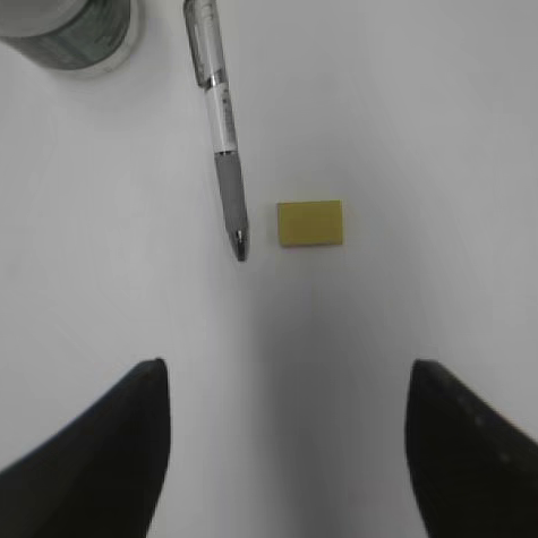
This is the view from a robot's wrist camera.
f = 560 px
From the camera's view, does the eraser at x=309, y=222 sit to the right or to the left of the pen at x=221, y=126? right
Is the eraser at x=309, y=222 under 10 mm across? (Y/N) N
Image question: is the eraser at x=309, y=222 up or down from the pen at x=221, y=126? down
